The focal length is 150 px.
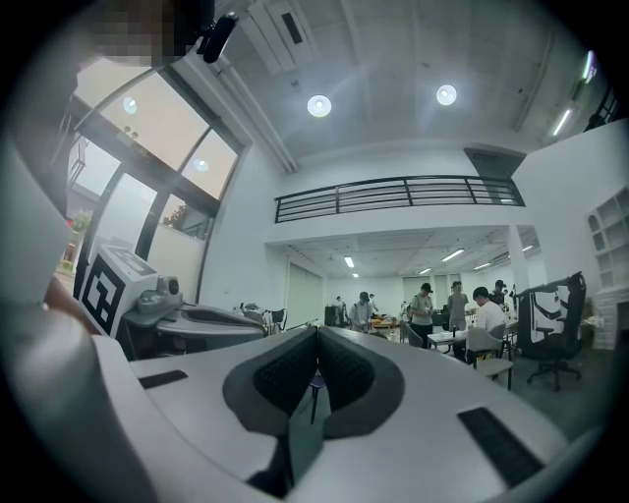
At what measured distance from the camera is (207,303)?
7.068 ft

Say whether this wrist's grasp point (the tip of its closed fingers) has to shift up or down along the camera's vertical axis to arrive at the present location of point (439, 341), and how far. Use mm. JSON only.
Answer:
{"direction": "down", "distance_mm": 1484}

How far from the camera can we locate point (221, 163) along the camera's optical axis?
2.85 metres

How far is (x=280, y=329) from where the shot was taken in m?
2.63

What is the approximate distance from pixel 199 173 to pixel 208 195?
1.811 ft

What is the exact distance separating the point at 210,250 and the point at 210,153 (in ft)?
7.26

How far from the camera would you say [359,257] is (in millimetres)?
5328

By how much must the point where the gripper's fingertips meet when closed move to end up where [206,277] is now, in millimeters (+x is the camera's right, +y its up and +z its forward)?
(-1924, -395, 2154)

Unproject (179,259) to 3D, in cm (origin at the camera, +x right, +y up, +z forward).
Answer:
(-238.3, -13.3, 204.4)

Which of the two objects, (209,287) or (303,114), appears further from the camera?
(303,114)

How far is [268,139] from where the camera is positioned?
3.46 m

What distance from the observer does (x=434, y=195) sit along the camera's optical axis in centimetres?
283.3

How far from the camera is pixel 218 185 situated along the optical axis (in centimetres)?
282.8

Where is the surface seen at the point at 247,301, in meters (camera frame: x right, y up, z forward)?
(-1.506, -1.068, 2.984)

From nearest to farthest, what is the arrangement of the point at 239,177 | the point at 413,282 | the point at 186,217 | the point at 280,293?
1. the point at 186,217
2. the point at 239,177
3. the point at 280,293
4. the point at 413,282

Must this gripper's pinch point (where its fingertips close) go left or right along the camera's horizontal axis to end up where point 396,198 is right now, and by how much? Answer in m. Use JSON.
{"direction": "right", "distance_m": 1.868}

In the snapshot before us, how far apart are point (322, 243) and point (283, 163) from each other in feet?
9.40

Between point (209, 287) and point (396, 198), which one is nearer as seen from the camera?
point (209, 287)

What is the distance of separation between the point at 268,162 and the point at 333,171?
1.91 metres

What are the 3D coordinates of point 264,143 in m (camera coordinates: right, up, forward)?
(-1.469, 3.107, 3.574)

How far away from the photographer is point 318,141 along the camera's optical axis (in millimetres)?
3730

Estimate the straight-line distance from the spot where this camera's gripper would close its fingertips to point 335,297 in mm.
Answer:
7797

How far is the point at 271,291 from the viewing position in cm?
378.5

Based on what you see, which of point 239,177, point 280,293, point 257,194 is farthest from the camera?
point 280,293

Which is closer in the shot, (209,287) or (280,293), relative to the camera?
(209,287)

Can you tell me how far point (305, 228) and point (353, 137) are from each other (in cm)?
299.7

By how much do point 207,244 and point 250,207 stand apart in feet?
4.15
